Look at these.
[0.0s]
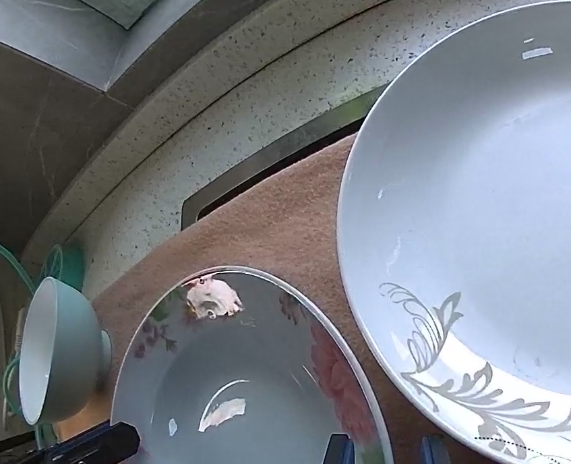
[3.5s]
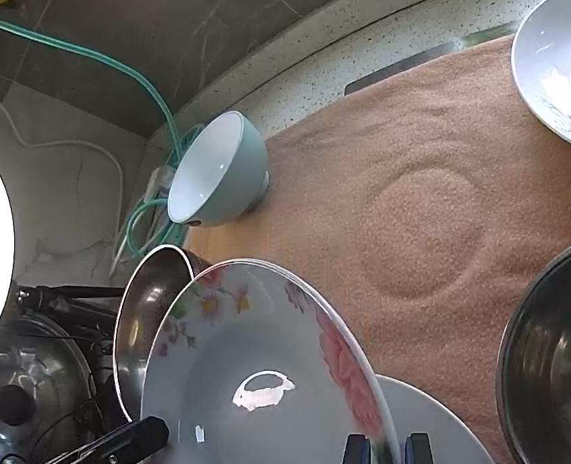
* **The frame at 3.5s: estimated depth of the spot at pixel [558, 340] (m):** 0.138
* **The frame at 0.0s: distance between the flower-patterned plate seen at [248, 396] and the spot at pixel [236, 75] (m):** 0.272
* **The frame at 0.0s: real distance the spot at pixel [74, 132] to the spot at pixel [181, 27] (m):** 0.164
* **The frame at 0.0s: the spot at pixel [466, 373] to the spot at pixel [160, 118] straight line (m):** 0.359
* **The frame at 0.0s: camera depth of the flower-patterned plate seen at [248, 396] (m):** 0.185
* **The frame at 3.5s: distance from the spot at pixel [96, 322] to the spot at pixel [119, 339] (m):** 0.120
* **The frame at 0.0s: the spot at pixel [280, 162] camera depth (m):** 0.278
